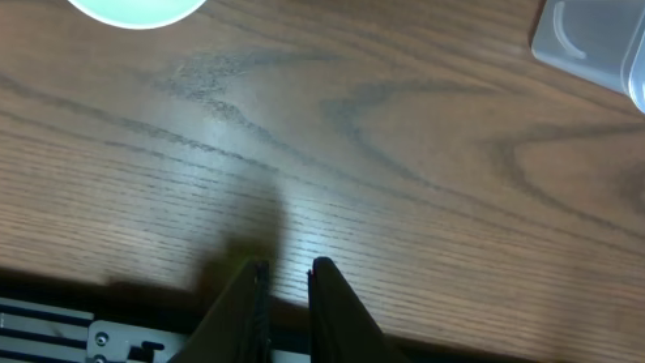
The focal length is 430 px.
[request] Question for the scene: gripper goes 0.06 m ahead in its facing direction — is the container @ column 602, row 8 still beyond it?
[reply] yes
[request] do i go right to grab the container @ column 602, row 8?
[reply] yes
